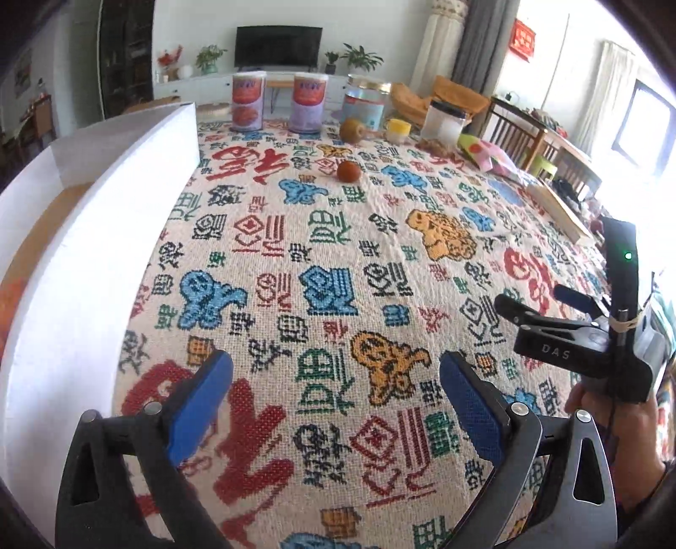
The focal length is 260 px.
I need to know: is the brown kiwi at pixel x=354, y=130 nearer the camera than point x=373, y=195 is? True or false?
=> False.
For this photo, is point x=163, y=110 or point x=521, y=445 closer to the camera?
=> That's point x=521, y=445.
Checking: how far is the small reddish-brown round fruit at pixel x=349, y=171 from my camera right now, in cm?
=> Depth: 32.2 centimeters.
